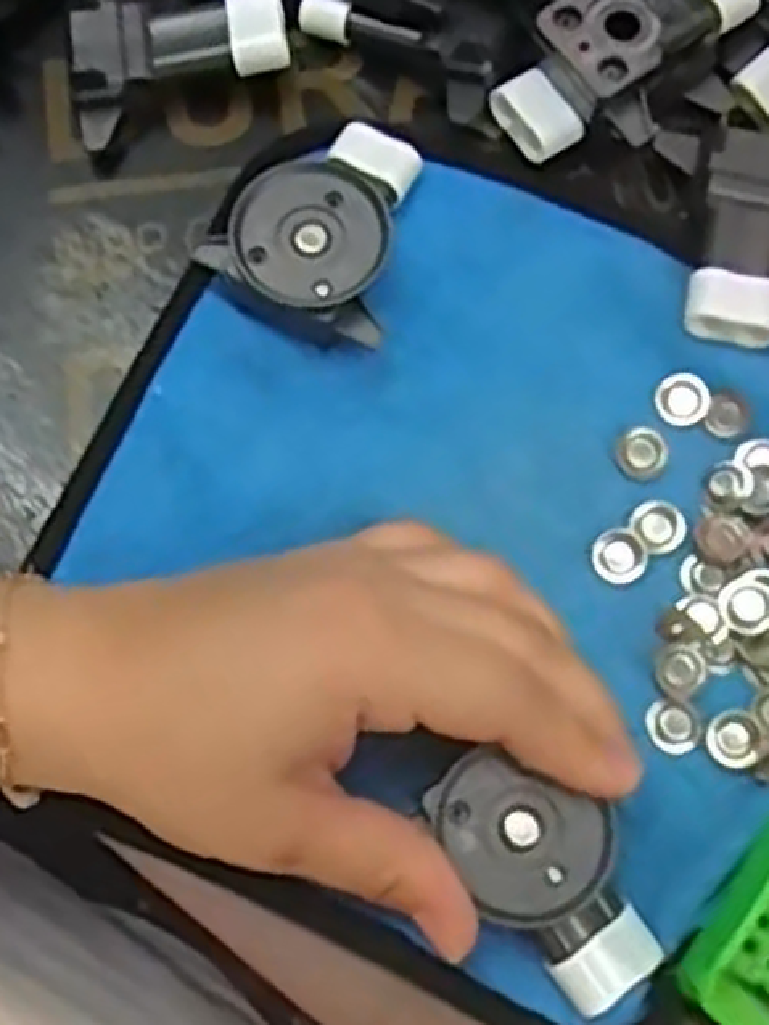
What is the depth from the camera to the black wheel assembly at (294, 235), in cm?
35.5
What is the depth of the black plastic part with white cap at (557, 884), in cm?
30.2
